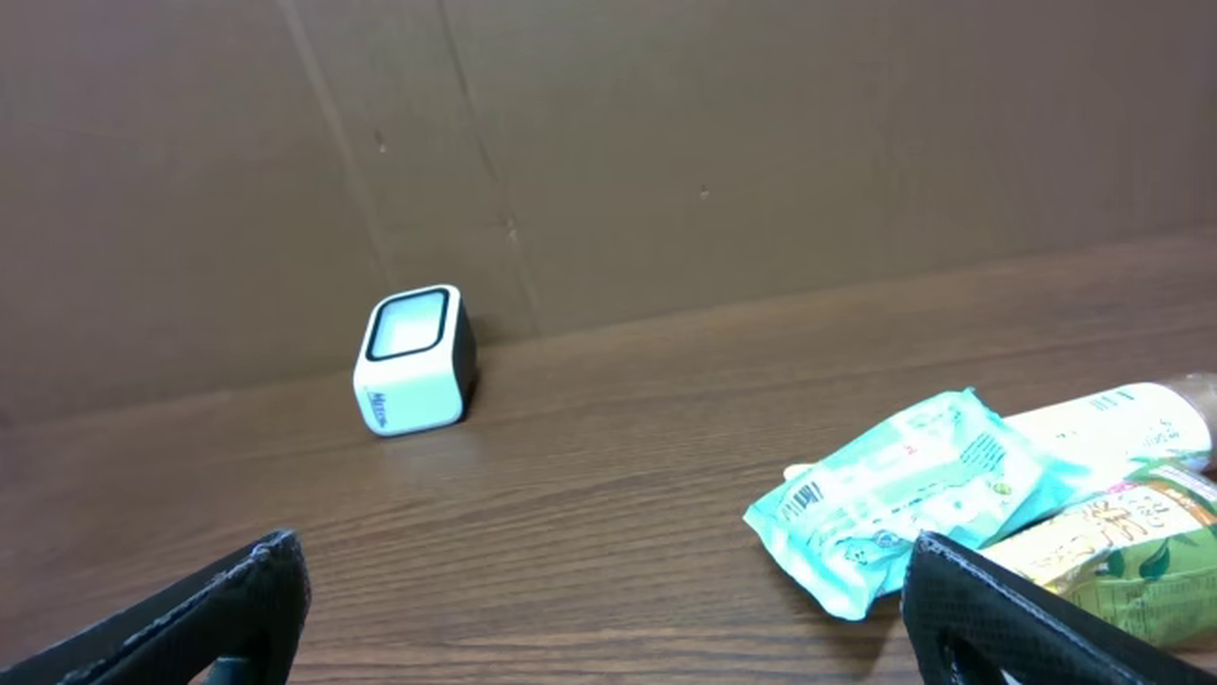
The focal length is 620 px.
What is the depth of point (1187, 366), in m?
0.377
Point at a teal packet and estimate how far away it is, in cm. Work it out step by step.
Pixel: (940, 472)
Opposite edges: (782, 568), (1024, 435)
Size in pixels = √((1024 - 782)² + (568 - 435)²) = 276 px
Real size ≈ 12.2 cm
Depth = focal length · real size / size in pixels = 620 · 12.2 / 276 = 27.4 cm
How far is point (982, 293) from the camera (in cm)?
51.8
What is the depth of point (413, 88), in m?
0.566
